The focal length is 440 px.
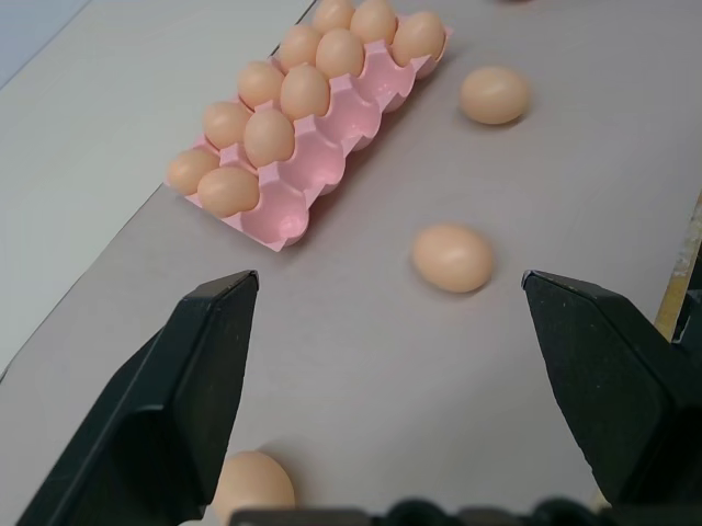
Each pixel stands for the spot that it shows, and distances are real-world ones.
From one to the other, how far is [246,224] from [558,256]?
20.3 cm

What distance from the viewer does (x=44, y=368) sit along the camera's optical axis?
327mm

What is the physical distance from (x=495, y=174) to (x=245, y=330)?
24.3cm

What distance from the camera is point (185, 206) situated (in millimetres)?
364

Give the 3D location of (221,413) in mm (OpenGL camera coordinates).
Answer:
(-23, -27, -76)

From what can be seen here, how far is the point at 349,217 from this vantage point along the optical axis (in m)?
0.311

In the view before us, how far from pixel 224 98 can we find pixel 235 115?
9.7 centimetres

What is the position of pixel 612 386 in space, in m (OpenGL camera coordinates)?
(0.043, -0.020, -0.070)

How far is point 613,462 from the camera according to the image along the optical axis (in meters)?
0.070

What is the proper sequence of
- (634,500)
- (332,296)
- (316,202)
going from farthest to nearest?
(316,202) → (332,296) → (634,500)

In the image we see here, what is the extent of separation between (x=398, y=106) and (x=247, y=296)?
0.897 ft

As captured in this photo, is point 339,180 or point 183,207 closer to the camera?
point 339,180

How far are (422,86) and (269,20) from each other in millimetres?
217

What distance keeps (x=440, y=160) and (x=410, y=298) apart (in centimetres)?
10.9

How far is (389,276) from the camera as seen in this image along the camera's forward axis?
27.8 centimetres

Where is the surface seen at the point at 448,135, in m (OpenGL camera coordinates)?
(0.072, 0.097, -0.319)

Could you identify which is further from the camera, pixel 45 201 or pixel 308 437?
pixel 45 201

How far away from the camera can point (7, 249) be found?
40.8 centimetres

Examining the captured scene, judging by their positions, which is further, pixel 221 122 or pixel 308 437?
pixel 221 122

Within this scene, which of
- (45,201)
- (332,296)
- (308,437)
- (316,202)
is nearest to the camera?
(308,437)

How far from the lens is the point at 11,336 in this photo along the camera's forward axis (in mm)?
353

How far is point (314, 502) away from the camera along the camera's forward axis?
228 mm

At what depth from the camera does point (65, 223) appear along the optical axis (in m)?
0.401
